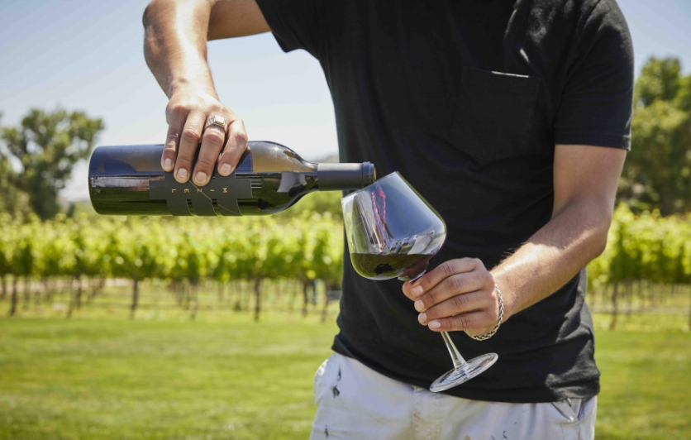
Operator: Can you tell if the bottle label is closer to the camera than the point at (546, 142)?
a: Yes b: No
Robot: a
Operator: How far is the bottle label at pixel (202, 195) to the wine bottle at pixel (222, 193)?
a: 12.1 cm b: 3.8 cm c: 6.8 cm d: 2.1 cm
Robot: d
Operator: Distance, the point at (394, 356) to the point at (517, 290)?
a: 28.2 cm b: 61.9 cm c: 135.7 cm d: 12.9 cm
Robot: a
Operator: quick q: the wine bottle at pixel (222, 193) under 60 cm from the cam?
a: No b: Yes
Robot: a
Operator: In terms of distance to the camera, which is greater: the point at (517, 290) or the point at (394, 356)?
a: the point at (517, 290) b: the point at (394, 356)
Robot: b
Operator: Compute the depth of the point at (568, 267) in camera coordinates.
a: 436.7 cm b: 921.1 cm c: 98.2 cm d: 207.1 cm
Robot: c
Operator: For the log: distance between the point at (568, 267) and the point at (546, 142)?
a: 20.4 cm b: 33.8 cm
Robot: a
